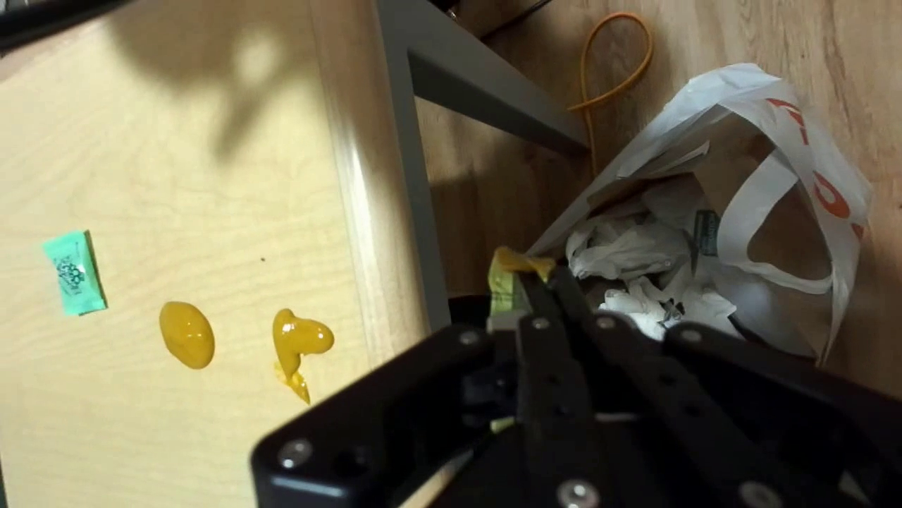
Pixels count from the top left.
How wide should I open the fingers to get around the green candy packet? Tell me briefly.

I'd put it at 2.7cm.

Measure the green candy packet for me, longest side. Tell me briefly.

Roughly 5.6cm at its longest.

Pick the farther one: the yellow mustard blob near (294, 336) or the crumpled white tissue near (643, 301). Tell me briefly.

The crumpled white tissue is further away.

